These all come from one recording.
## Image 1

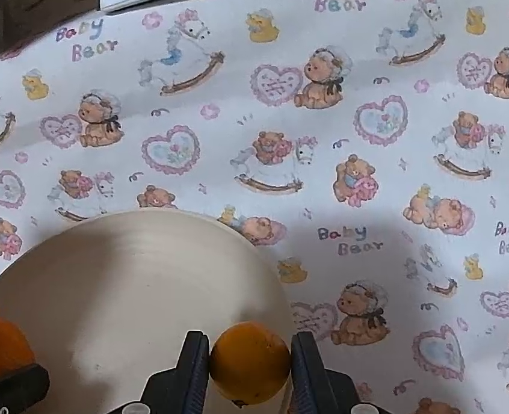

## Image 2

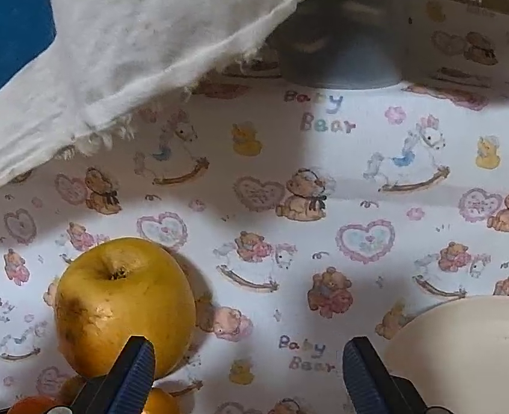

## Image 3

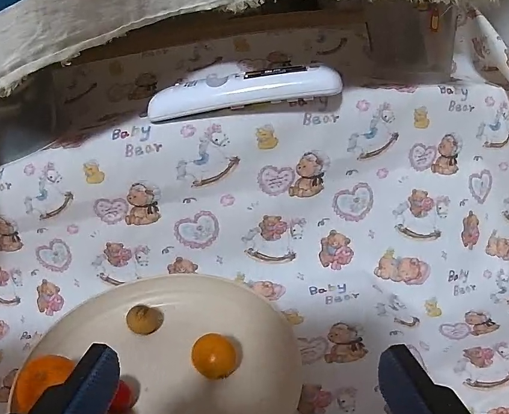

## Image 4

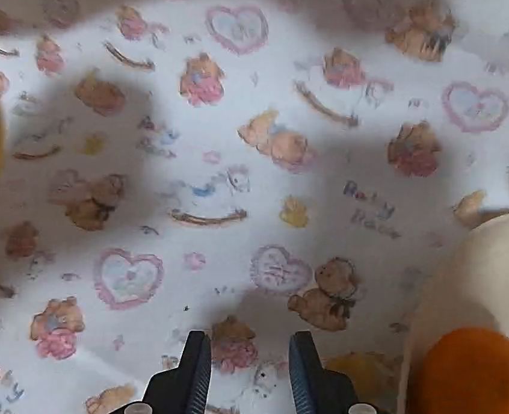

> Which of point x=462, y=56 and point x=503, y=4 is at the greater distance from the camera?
point x=462, y=56
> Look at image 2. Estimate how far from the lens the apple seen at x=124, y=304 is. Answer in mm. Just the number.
174
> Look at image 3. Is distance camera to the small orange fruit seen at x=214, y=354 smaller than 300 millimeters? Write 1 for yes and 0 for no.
1
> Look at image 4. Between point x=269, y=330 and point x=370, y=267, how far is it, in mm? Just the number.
59
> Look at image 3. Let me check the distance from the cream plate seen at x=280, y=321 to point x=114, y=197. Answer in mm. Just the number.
156
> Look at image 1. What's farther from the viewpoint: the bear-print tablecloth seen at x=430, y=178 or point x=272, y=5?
bear-print tablecloth seen at x=430, y=178
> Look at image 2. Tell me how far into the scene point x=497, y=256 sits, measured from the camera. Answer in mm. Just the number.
204
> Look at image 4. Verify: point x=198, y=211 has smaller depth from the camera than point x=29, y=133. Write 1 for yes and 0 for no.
1
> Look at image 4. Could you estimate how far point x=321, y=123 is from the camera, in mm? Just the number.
205
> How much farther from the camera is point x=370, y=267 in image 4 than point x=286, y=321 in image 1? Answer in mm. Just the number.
27
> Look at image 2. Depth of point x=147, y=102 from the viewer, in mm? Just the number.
86
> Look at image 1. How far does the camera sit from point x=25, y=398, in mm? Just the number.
125
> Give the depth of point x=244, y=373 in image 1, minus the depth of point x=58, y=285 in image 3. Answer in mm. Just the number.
-189
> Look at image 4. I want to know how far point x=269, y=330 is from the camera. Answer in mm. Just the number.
157
